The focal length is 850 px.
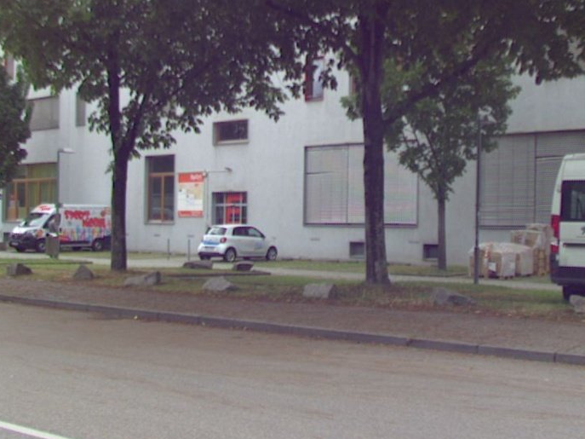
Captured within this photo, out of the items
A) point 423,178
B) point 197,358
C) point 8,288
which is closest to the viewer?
point 197,358

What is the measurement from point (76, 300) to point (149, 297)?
152cm

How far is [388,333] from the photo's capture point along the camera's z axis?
11.8m

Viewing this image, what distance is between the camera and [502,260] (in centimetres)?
2638

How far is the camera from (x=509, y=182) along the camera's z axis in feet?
104

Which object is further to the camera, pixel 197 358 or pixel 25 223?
pixel 25 223

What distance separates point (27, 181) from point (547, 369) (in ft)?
151

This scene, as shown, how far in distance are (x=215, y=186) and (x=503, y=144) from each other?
14859 millimetres

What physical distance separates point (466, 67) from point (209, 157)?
25.4 meters

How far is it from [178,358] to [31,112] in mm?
38761

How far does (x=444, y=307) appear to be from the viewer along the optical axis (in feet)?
45.7

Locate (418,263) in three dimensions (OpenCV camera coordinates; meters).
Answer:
(5.02, 1.72, 33.87)

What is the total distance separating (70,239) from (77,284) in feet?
78.1

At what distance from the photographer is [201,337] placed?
12407 mm

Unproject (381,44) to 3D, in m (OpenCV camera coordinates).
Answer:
(1.69, -3.20, 16.09)

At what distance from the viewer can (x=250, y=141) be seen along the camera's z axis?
39.6 metres

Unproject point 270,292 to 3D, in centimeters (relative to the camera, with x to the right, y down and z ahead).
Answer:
(-45, 146, 1733)

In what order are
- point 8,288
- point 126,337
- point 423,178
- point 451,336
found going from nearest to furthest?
point 451,336, point 126,337, point 8,288, point 423,178

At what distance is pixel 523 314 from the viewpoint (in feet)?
43.0

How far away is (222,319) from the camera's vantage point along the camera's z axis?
13625mm

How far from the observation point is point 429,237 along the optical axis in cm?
3359

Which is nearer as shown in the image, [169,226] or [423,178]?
[423,178]

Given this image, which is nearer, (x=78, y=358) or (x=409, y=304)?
(x=78, y=358)
